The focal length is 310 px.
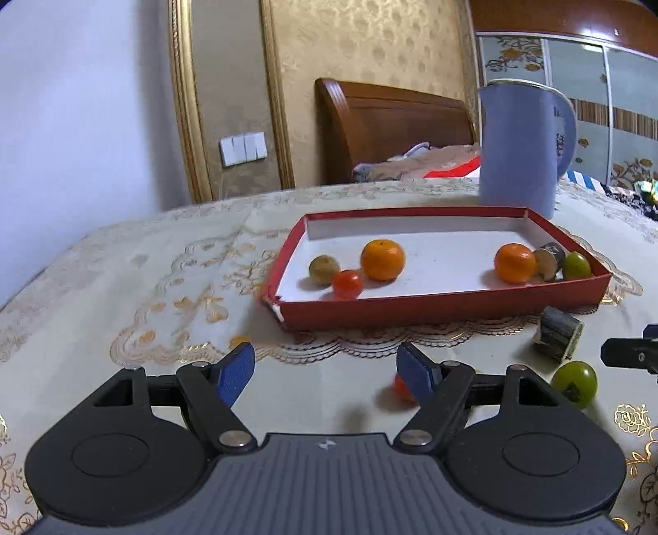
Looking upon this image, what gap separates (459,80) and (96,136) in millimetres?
2727

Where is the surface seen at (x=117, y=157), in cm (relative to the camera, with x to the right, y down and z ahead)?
(-61.8, -34.5, 71.4)

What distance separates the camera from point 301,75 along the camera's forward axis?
1059mm

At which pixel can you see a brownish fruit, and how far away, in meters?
[324,270], 0.280 meters

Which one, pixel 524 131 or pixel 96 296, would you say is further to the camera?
pixel 524 131

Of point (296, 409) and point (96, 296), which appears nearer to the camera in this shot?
point (296, 409)

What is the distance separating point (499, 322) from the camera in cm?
22.0

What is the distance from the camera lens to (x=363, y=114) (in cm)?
125.3

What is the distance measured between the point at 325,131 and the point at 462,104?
5.593 ft

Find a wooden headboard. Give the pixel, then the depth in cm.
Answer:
(391, 124), 140.6 cm

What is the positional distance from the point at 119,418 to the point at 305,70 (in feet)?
4.377

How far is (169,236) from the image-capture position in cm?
48.4

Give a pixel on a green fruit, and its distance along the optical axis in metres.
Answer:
(575, 382), 0.124 metres

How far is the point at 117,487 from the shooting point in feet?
0.123

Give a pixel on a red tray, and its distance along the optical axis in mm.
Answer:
[444,307], 214 mm

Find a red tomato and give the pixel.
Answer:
(401, 388)

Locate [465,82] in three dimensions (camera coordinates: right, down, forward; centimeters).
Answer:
(129.0, -176.6, 222.8)

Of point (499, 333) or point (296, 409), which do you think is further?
point (499, 333)

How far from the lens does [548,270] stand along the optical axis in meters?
0.247

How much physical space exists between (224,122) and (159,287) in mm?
741

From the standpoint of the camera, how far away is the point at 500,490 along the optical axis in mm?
39

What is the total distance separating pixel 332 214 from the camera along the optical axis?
1.241 ft
